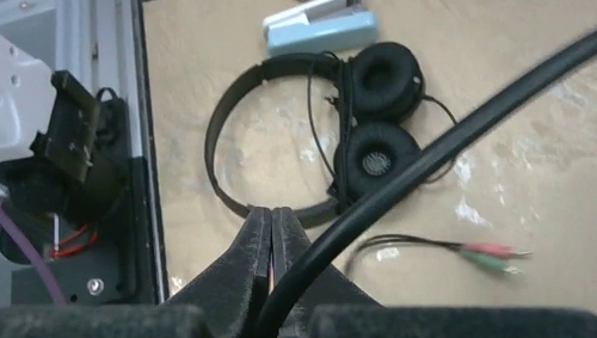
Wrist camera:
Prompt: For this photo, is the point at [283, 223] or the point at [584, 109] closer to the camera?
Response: The point at [283, 223].

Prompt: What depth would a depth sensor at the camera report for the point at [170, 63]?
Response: 527 millimetres.

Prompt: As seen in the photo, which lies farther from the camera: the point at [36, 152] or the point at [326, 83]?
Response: The point at [326, 83].

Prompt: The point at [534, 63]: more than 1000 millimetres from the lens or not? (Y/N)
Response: N.

